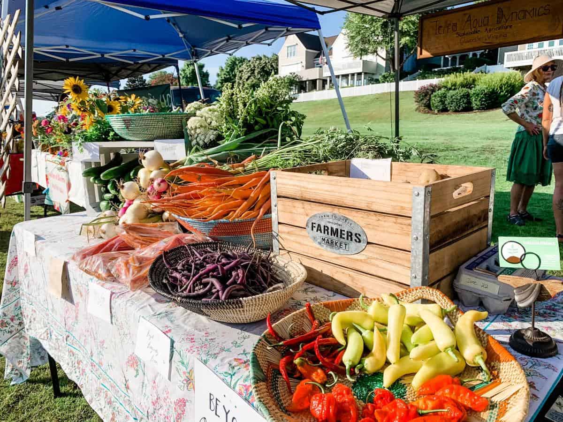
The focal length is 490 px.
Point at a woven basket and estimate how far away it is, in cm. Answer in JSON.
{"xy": [232, 305], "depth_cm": 92.6}
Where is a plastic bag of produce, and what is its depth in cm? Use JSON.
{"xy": [146, 257], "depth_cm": 124.0}
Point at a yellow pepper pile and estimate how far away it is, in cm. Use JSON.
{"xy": [407, 341], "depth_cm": 83.9}
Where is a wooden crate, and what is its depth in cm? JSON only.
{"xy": [387, 224], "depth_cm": 97.7}
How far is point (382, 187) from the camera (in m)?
0.966
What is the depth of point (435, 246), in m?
0.978
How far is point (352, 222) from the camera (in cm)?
103.2
